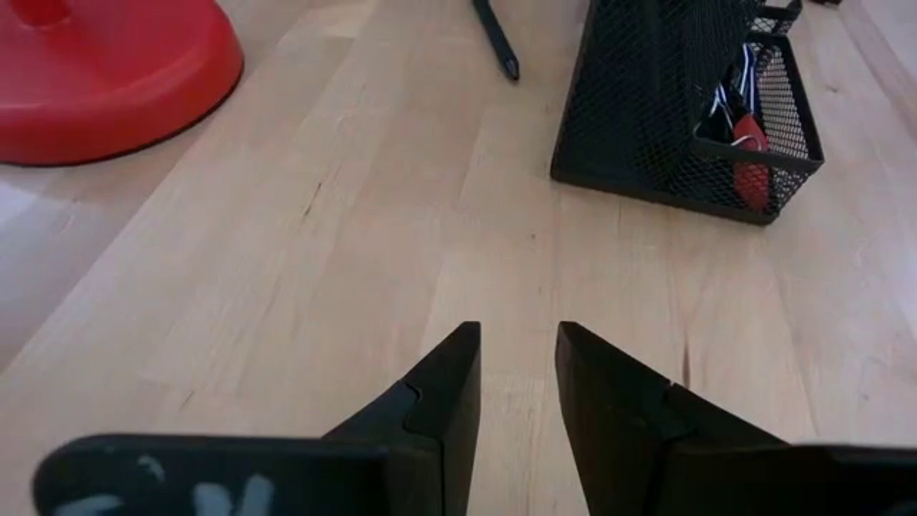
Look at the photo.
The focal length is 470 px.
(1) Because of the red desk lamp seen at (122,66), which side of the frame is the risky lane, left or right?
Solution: left
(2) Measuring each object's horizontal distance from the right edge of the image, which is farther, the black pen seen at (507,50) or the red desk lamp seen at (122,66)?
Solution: the red desk lamp
